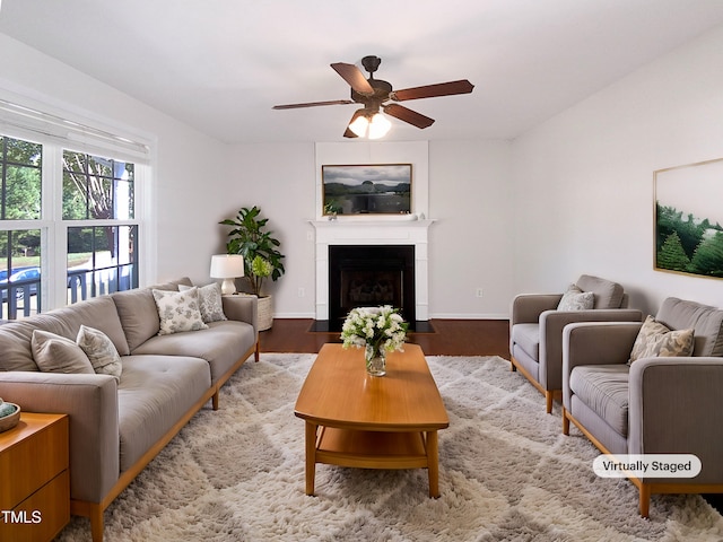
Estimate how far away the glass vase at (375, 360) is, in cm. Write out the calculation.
Edge pixels: (375, 346), (375, 376)
Actual span ≈ 18.5 cm
Span in the image = 376 − 346 = 30 px
Focal length ≈ 440 px
Distance from the camera = focal length × actual span / span in the image = 440 × 18.5 / 30 = 271.3 cm
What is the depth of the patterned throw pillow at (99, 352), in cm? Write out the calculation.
Edge pixels: (83, 324), (119, 380)
Actual span ≈ 36.8 cm
Span in the image = √((119 − 83)² + (380 − 324)²) = 67 px
Distance from the camera = focal length × actual span / span in the image = 440 × 36.8 / 67 = 241.7 cm
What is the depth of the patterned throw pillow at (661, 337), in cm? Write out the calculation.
Edge pixels: (633, 344), (694, 344)
Actual span ≈ 33.6 cm
Span in the image = 694 − 633 = 61 px
Distance from the camera = focal length × actual span / span in the image = 440 × 33.6 / 61 = 242.4 cm
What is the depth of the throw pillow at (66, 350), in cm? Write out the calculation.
Edge pixels: (32, 356), (89, 360)
Actual span ≈ 28.3 cm
Span in the image = √((89 − 32)² + (360 − 356)²) = 57 px
Distance from the camera = focal length × actual span / span in the image = 440 × 28.3 / 57 = 218.5 cm
